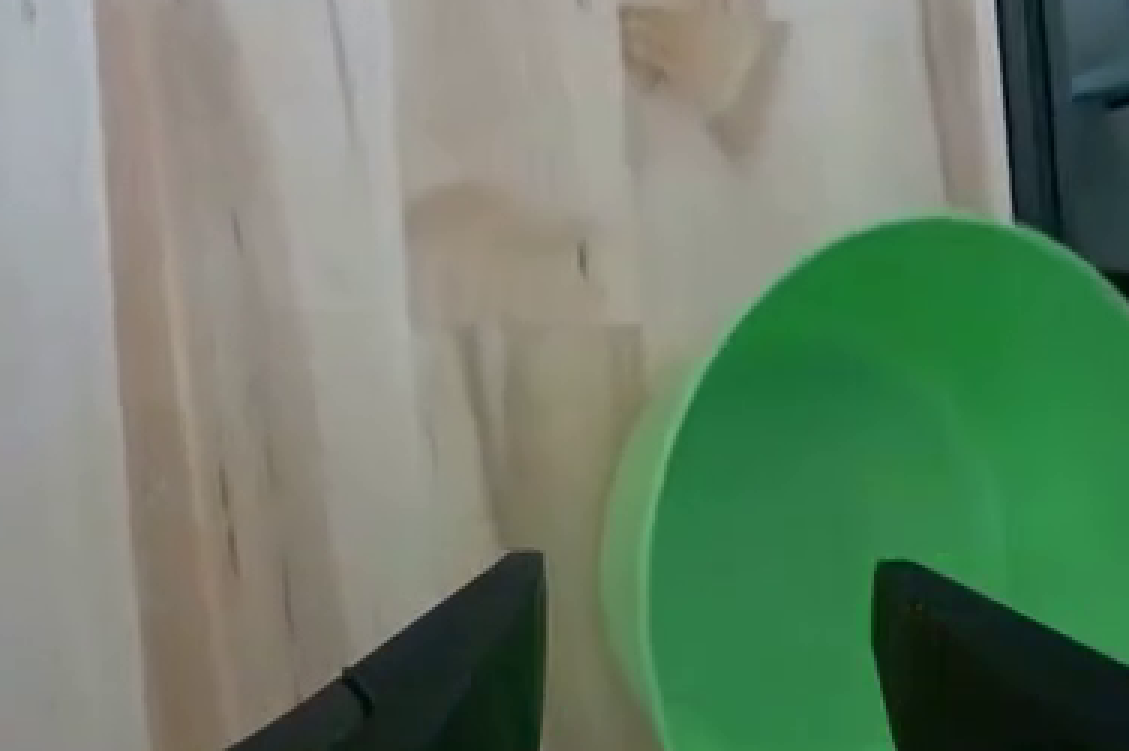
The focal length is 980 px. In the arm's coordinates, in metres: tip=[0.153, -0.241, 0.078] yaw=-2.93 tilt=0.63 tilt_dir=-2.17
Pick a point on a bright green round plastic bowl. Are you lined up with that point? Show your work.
Bright green round plastic bowl: pixel (932, 413)
Spot straight below the gripper: (469, 557)
Gap right in the picture: about 0.098 m
Gap up in the picture: about 0.030 m
Picture right, in the arm's axes = (cos(yaw), sin(yaw)) = (cos(-2.93), sin(-2.93)) = (-0.978, -0.210)
Picture up, in the arm's axes = (-sin(yaw), cos(yaw)) = (0.210, -0.978)
Move = gap right * picture right + gap up * picture up = 0.098 * (-0.978, -0.210) + 0.030 * (0.210, -0.978) = (-0.090, -0.050) m
Target = tip + move = (0.153, -0.241) + (-0.090, -0.050) = (0.063, -0.291) m
Length of the move = sqrt((-0.090)^2 + (-0.050)^2) = 0.103 m
Lined up (within 0.02 m)? 0.103 >= 0.02, so no
